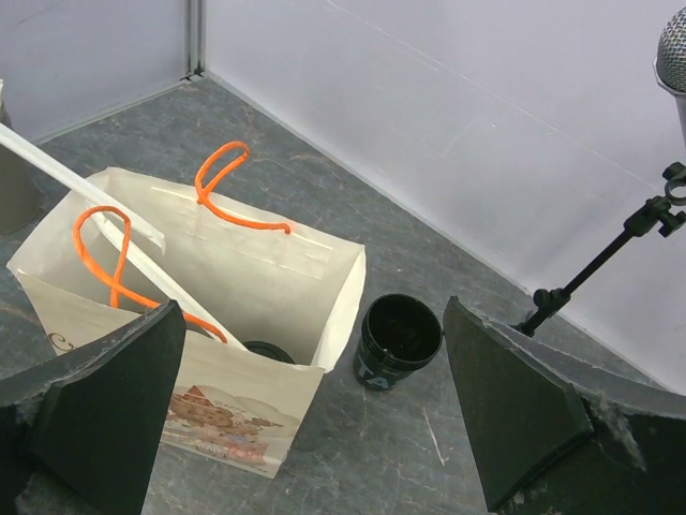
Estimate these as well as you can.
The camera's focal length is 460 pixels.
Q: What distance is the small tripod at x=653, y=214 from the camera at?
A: 42.3 centimeters
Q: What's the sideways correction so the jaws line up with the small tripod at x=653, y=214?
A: 31.0 centimeters right
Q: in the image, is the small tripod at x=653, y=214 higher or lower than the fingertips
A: higher
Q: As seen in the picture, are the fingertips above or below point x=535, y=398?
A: above
